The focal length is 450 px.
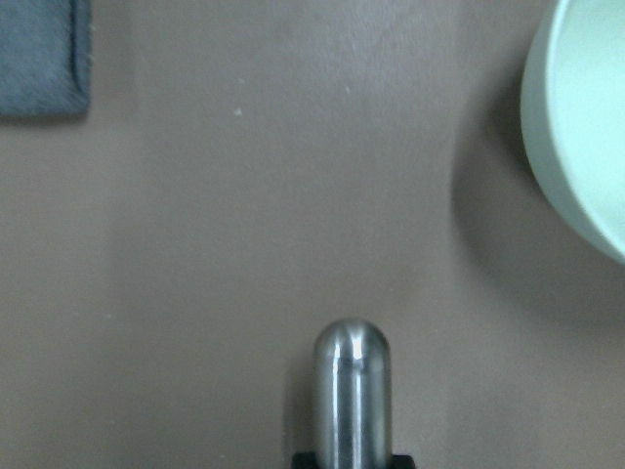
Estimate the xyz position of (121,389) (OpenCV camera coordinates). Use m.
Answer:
(-0.082, 0.067, 0.193)

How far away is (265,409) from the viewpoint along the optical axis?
195mm

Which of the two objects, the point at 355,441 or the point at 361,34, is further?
the point at 361,34

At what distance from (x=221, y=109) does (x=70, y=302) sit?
0.103m

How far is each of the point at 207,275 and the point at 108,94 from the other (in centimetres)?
8.6

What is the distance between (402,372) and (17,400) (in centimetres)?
16.5

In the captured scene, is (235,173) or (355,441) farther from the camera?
(235,173)

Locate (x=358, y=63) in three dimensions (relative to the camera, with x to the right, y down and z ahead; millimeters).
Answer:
(19, -72, 192)

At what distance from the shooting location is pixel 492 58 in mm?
194

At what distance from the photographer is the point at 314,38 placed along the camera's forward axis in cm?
19.1

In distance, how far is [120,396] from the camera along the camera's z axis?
0.632 ft

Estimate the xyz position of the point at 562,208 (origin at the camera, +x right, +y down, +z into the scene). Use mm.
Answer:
(86, -8, 156)

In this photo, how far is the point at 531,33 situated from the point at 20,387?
0.873 ft

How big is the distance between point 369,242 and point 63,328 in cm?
13.5

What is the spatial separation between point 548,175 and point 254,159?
0.367ft

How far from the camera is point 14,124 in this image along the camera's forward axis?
7.35 inches

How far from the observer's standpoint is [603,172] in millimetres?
189

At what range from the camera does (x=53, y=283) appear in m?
0.190

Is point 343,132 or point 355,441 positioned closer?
point 355,441

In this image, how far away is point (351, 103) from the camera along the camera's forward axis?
19.2 cm

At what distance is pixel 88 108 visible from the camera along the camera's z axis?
7.38 inches
